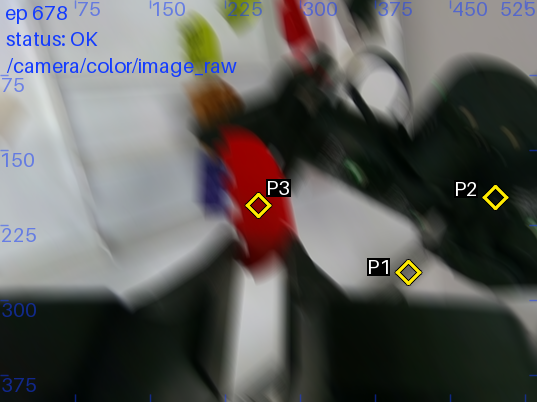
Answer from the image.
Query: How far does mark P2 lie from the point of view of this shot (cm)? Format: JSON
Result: {"estimate_cm": 20.8}
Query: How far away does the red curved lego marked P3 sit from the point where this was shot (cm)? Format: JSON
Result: {"estimate_cm": 14.0}
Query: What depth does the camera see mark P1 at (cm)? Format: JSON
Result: {"estimate_cm": 72.7}
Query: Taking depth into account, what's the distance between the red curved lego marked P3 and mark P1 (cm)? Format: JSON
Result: {"estimate_cm": 68.3}
